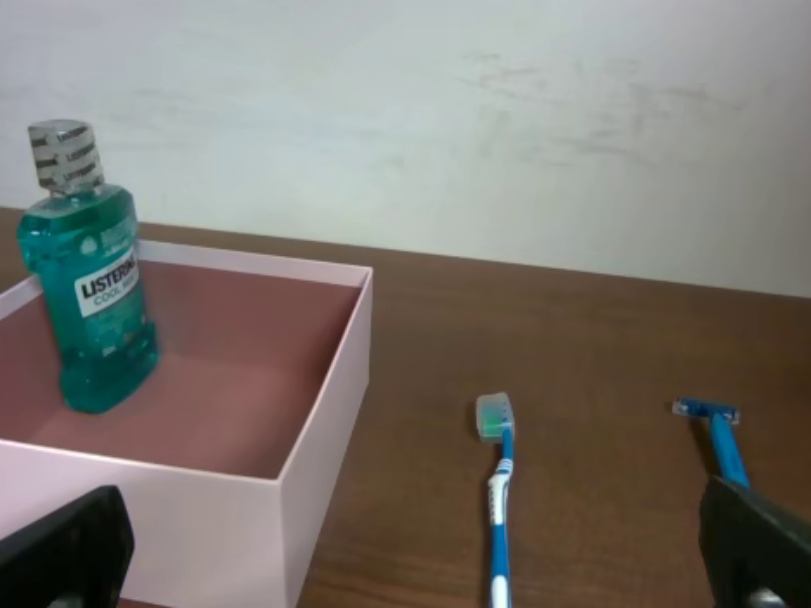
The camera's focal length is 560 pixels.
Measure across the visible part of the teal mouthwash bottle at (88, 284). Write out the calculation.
Actual span ≈ 17.7 cm
Endpoints: (55, 121), (113, 406)
Span in pixels = √((113 - 55)² + (406 - 121)²) = 291 px
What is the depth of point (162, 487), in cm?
20.7
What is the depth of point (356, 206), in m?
0.620
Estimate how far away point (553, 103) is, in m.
0.542
